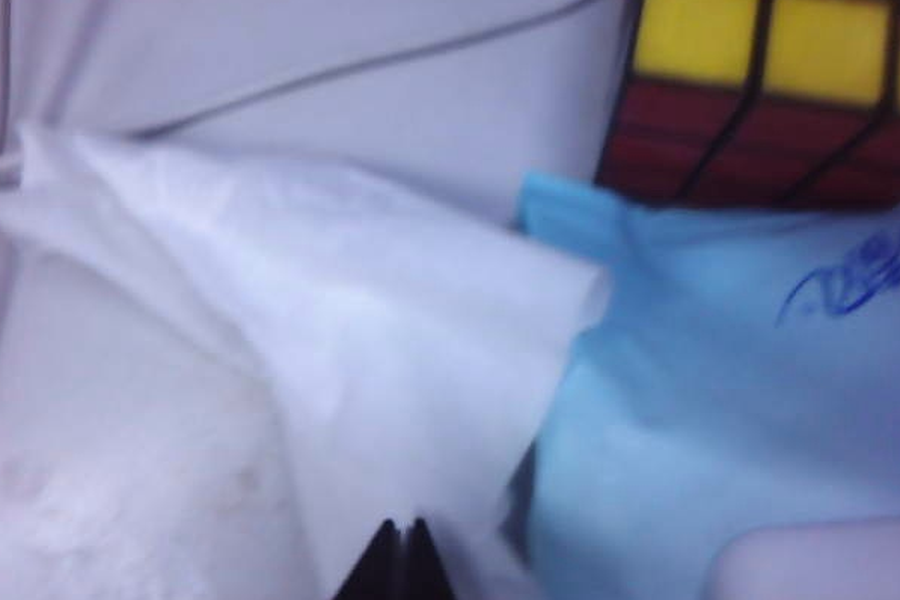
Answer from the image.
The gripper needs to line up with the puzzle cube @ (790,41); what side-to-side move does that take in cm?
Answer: 5.6 cm to the right
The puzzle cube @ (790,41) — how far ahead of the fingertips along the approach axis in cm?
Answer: around 4.4 cm
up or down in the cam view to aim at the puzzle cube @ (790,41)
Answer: up
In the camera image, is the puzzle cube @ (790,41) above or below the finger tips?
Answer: above
